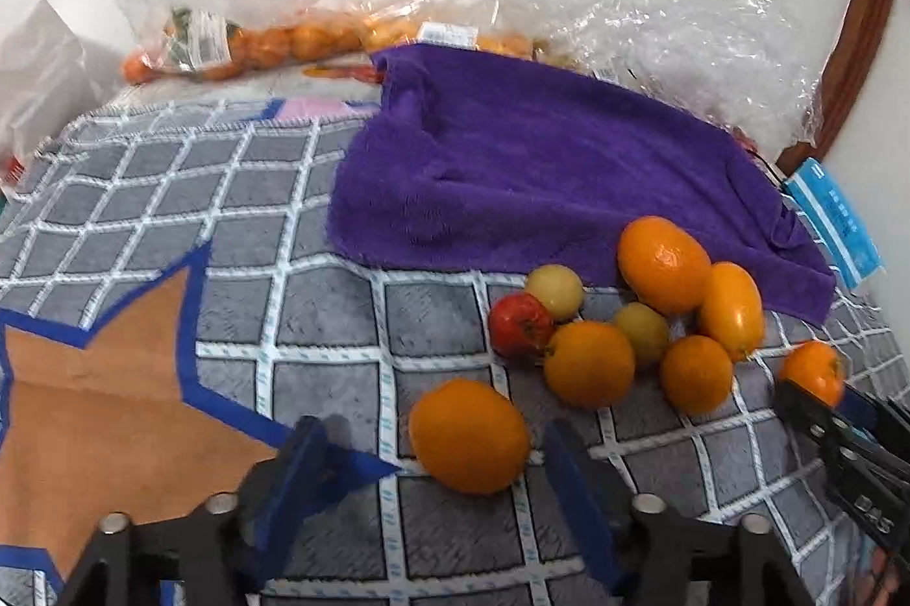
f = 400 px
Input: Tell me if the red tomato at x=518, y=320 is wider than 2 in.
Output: No.
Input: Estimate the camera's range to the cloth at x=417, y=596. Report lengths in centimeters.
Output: Roughly 9.1 cm.
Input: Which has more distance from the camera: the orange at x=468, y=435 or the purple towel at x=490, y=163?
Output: The purple towel.
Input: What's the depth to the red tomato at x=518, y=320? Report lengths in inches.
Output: Roughly 5.4 in.
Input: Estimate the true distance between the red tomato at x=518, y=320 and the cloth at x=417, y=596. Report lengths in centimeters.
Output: Roughly 9.5 cm.
